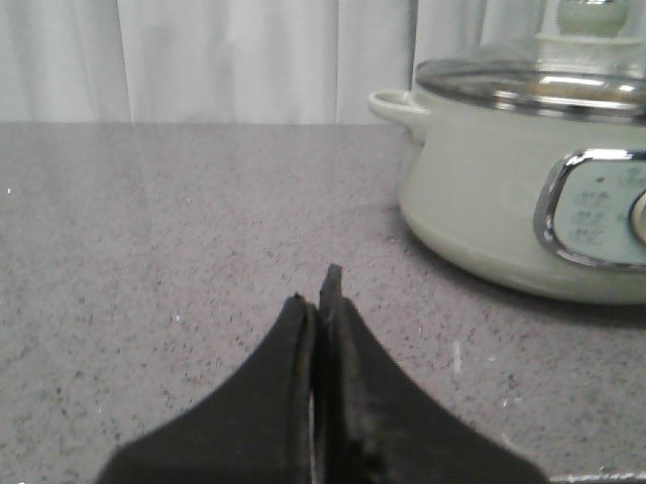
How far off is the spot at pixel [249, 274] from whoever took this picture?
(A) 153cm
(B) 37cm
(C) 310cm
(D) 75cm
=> B
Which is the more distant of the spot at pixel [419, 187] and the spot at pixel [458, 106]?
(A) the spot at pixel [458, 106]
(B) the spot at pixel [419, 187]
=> B
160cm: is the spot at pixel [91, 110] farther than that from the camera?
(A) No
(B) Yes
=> A
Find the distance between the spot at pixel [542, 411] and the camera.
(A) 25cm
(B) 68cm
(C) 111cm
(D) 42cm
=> A
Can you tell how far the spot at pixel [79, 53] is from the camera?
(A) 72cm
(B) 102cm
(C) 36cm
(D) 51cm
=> A
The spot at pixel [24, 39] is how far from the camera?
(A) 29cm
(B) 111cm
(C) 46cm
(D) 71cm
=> D
